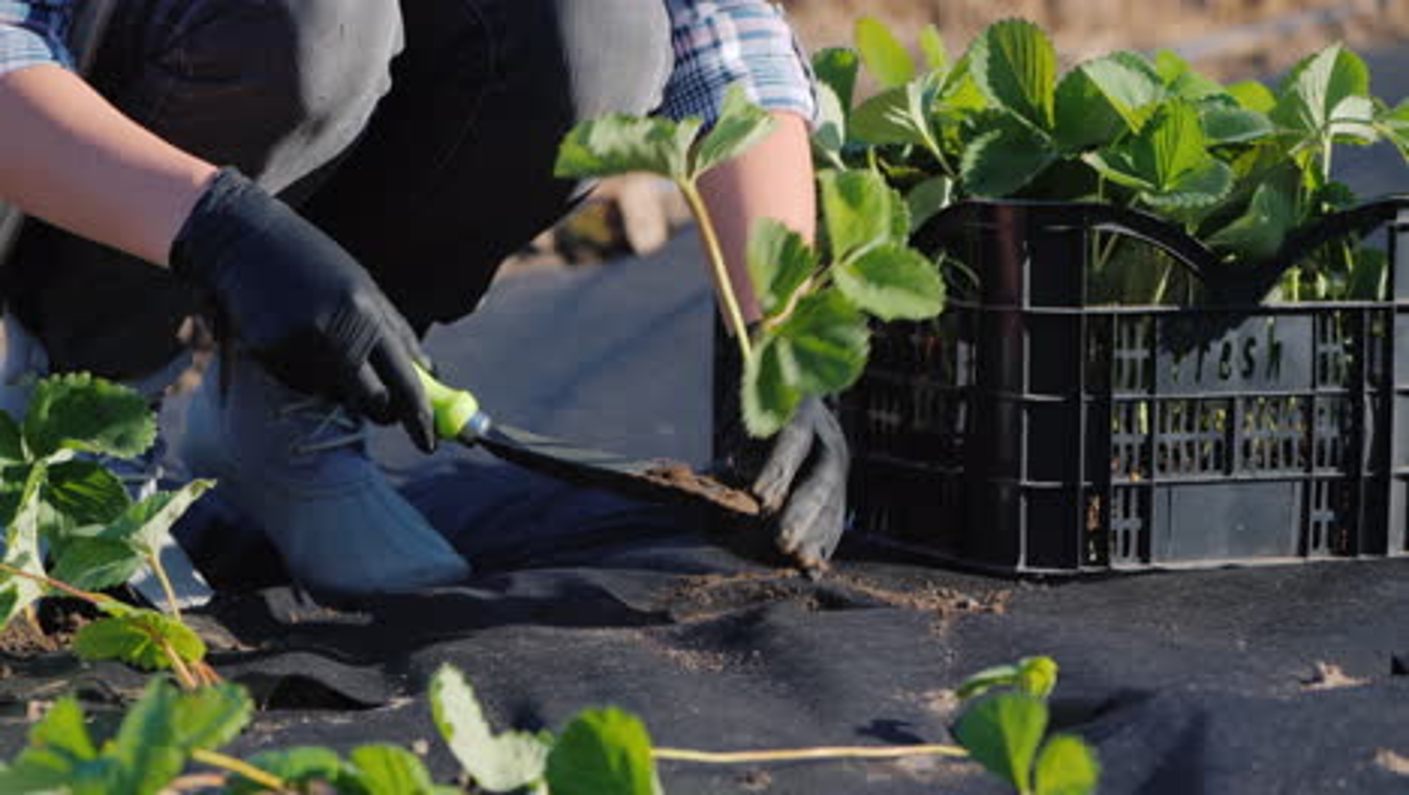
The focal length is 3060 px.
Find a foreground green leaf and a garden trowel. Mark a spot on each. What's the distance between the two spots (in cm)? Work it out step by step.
Foreground green leaf: pixel (627, 149), depth ≈ 164.9 cm
Garden trowel: pixel (579, 459), depth ≈ 210.2 cm
Difference across the image ≈ 18.2 cm
Depth difference = 210.2 - 164.9 = 45.3 cm
Straight-line distance = sqrt(difference across the image^2 + depth difference^2) = sqrt(18.2^2 + 45.3^2) = 48.8 cm
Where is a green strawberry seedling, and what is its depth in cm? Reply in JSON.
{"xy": [781, 257], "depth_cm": 167.2}
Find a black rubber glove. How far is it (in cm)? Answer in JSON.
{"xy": [302, 305], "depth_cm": 192.7}
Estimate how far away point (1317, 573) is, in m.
2.229
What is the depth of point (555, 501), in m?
2.463
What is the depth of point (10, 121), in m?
2.008
